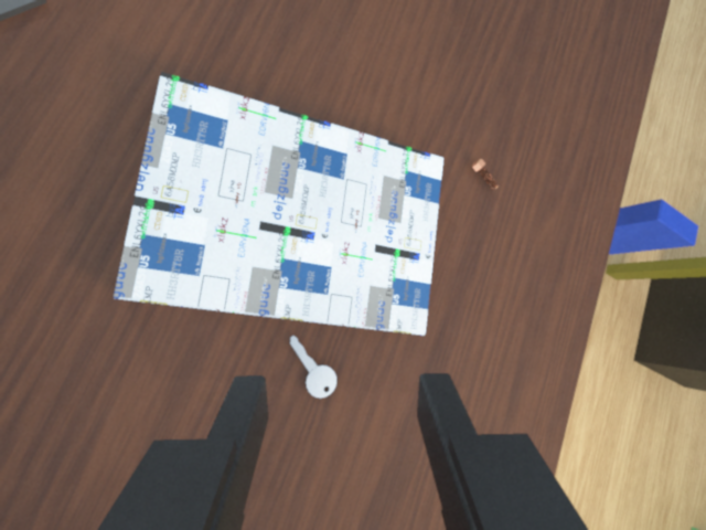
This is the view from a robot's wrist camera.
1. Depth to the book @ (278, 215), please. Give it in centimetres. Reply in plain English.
In camera coordinates, the book @ (278, 215) has a depth of 23 cm.
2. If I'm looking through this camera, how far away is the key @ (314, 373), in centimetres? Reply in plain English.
From the viewpoint of this photo, the key @ (314, 373) is 25 cm away.
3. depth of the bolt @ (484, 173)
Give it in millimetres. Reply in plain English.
The bolt @ (484, 173) is at a depth of 305 mm.
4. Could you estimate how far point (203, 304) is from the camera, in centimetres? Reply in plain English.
The distance between the lens and point (203, 304) is 21 cm.
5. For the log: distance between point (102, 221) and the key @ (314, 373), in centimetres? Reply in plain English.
Going straight from point (102, 221) to the key @ (314, 373) covers 16 cm.
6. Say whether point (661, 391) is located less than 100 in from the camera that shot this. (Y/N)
Y
